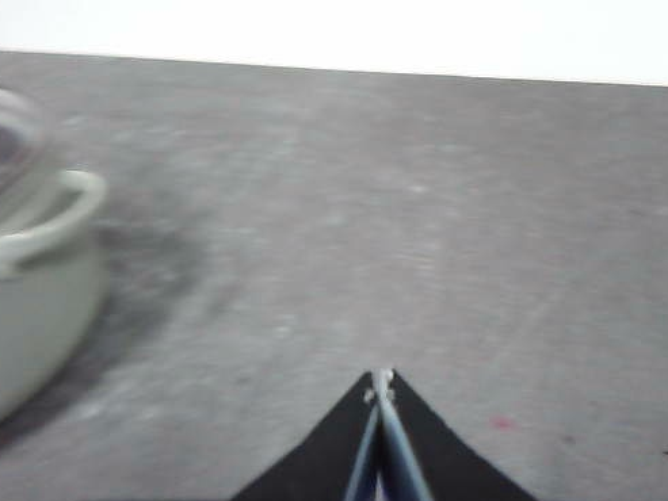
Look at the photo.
pixel <393, 165>–the pot seen at <4, 313> distance: 0.365 m
distance from camera to pixel <404, 308>: 0.424 m
pixel <319, 270> distance from lens: 0.466 m
